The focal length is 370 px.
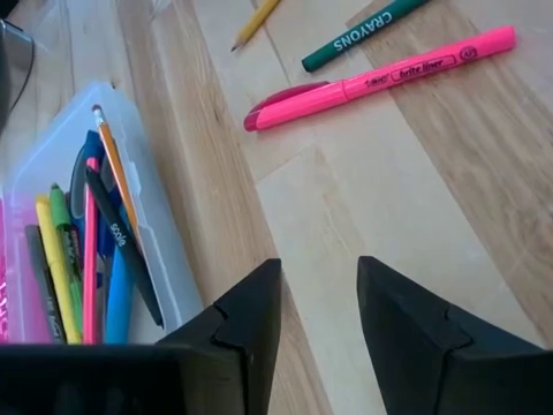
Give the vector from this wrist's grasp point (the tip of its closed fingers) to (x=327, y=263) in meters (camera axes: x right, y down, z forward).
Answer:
(0.011, 0.006, 0.069)

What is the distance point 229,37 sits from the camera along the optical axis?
263mm

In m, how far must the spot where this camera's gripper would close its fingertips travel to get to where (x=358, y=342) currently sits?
0.068

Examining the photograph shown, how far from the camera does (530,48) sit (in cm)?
15.2

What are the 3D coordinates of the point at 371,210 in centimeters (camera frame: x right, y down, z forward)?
(4.4, 0.1, 17.3)

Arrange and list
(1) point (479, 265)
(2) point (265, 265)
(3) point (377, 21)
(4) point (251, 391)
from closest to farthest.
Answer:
1. (4) point (251, 391)
2. (2) point (265, 265)
3. (1) point (479, 265)
4. (3) point (377, 21)

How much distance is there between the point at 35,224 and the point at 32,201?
2.2cm

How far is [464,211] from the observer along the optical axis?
0.150 metres

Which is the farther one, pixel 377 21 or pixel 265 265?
pixel 377 21

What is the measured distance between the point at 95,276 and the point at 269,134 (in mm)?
151

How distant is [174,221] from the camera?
234 mm

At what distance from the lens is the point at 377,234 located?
0.168m

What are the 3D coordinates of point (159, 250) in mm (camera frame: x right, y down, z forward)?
(-62, 23, 199)

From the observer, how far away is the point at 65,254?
0.888 ft

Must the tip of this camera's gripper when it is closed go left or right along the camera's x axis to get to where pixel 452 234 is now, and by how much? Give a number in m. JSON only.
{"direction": "right", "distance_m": 0.059}

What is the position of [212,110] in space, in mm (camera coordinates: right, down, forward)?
(-43, -65, 252)

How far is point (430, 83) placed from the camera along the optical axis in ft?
0.566

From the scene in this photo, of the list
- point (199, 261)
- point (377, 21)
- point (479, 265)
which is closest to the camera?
point (479, 265)

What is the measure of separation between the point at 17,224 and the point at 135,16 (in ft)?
0.680

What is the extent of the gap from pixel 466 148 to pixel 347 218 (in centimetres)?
6.0

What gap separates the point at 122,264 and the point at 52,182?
127 millimetres

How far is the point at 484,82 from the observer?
0.522ft

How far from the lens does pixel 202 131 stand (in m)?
0.253

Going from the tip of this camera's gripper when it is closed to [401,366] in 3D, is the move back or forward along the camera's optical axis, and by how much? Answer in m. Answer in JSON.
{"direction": "back", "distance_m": 0.035}

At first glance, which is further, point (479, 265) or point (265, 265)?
point (479, 265)

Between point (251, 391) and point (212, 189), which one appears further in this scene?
point (212, 189)

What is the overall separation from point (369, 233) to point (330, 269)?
0.083ft
